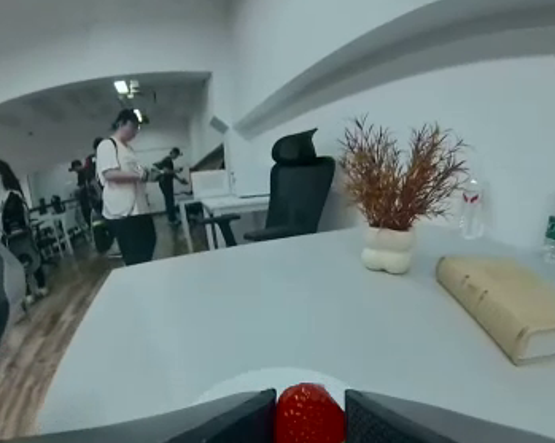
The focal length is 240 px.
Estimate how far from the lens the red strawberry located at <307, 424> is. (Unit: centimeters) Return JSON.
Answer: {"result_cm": 7.9}
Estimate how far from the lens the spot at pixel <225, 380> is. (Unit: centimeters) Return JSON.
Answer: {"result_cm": 18.0}
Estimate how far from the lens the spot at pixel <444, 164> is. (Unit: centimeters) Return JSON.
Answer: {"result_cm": 32.0}
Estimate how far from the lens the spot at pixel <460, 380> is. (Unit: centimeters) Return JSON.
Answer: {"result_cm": 14.0}
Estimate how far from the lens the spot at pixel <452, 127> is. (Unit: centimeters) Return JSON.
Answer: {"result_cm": 67.8}
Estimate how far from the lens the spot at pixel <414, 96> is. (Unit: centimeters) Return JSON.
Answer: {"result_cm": 80.2}
